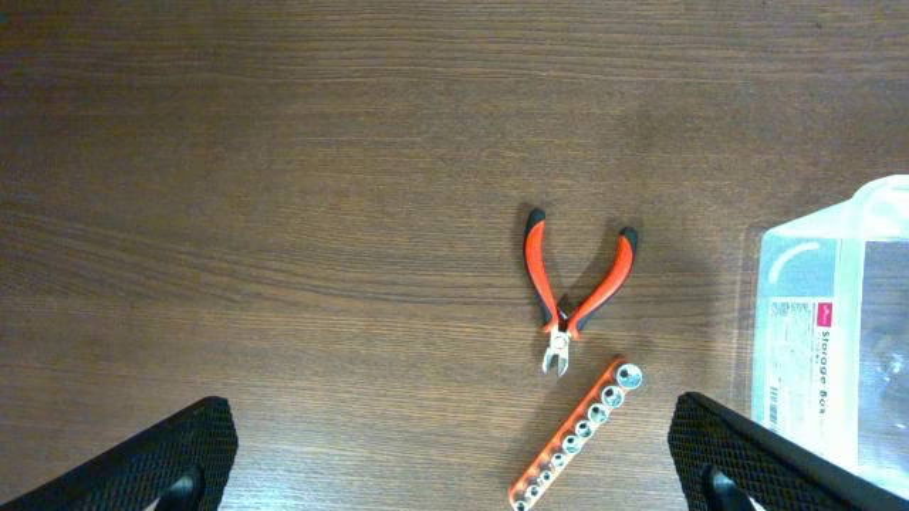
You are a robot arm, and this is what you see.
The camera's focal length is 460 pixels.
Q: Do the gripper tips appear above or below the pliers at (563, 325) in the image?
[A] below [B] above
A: A
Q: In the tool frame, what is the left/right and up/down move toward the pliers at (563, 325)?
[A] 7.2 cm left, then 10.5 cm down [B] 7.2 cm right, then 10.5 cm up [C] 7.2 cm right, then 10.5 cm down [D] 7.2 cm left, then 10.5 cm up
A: C
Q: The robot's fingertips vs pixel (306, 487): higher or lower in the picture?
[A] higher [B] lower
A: A
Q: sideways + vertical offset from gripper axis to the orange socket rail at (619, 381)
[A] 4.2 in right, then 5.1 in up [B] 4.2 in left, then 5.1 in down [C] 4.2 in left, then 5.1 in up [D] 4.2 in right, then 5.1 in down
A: D
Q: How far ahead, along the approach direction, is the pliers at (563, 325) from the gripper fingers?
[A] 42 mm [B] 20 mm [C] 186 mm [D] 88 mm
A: C
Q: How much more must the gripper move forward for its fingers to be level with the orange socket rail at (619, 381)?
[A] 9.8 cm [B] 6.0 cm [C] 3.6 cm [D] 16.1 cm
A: D
